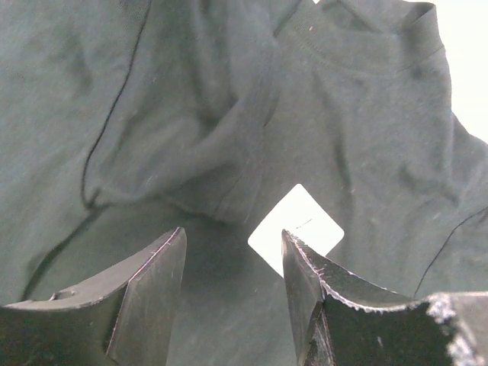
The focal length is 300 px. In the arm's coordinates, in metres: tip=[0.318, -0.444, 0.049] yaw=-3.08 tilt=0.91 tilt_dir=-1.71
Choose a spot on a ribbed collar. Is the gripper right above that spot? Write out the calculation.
Ribbed collar: at (358, 46)
Where the gripper would land: (221, 228)
Error right in the picture ≈ 0.096 m
Error up in the picture ≈ 0.124 m
Picture right, in the arm's axes = (cos(yaw), sin(yaw)) = (cos(-3.08), sin(-3.08)) = (-0.998, -0.062)
Picture up, in the arm's axes = (-sin(yaw), cos(yaw)) = (0.062, -0.998)
Move = error right · picture right + error up · picture up = 0.096 · (-0.998, -0.062) + 0.124 · (0.062, -0.998) = (-0.088, -0.130) m
Goal = tip + move = (0.318, -0.444) + (-0.088, -0.130) = (0.230, -0.574) m
Distance to move = √((-0.088)² + (-0.130)²) = 0.157 m
Lined up (within 0.02 m)? 0.157 ≥ 0.02, so no
